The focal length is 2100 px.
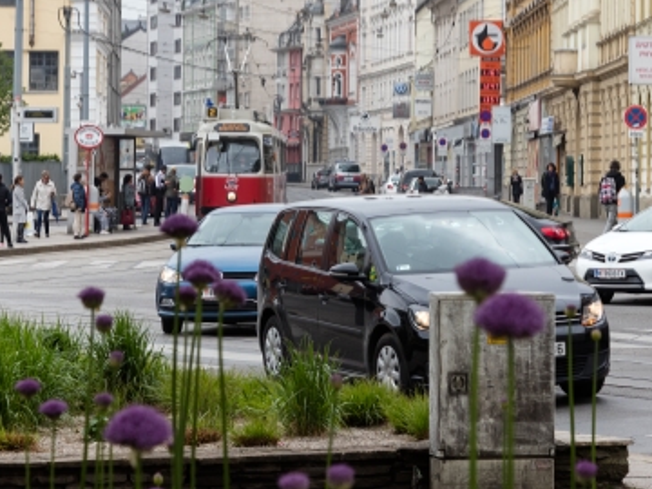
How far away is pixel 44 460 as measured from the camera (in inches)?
377

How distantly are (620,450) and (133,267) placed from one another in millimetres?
32286

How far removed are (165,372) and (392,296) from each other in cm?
382

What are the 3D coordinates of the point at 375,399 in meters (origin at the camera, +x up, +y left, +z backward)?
(-0.83, -0.27, -11.36)

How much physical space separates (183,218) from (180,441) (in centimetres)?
84

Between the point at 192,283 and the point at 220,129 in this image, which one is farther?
the point at 220,129

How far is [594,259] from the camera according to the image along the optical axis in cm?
3068

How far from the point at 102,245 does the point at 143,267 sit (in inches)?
456

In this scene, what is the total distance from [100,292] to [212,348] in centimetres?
1579

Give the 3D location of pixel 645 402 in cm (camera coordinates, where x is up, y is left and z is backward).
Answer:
(-123, -247, -1622)

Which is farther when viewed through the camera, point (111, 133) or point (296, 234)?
point (111, 133)

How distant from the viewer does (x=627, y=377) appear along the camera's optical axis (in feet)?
60.4

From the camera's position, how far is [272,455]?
984 centimetres

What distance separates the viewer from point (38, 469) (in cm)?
953

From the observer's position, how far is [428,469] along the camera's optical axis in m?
10.2

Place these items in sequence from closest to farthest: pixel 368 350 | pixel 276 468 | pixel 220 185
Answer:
pixel 276 468 → pixel 368 350 → pixel 220 185

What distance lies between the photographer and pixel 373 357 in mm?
16036

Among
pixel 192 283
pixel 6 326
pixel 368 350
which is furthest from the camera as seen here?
pixel 368 350

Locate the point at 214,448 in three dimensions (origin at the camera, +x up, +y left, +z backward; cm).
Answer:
(-97, 53, -1020)

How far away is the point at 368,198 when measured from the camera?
17.8m

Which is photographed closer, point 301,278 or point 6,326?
point 6,326

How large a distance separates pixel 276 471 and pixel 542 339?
1404 millimetres

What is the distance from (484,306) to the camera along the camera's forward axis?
10.2ft
